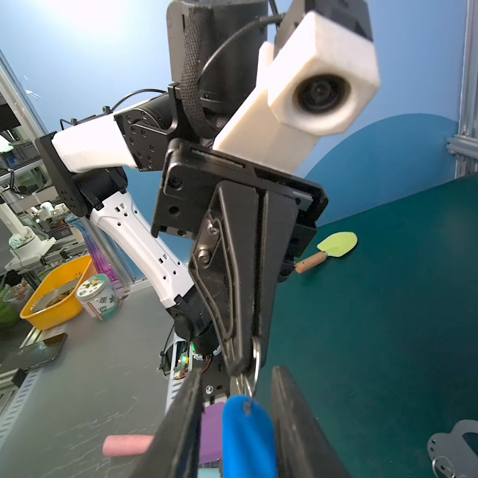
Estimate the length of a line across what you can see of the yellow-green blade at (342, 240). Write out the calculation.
Real size ~ 8.8 cm
Edges: (326, 252), (354, 233)
Apparent size = sqrt((354 - 326)**2 + (252 - 233)**2) = 34 px
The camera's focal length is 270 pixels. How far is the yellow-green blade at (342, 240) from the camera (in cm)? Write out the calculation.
Depth = focal length * real size / apparent size = 270 * 8.8 / 34 = 69.9 cm
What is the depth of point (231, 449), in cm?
8.8
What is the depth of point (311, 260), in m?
0.626
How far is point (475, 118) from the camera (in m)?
0.710
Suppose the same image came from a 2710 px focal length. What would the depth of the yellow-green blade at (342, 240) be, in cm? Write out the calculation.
Depth = focal length * real size / apparent size = 2710 * 8.8 / 34 = 701.4 cm
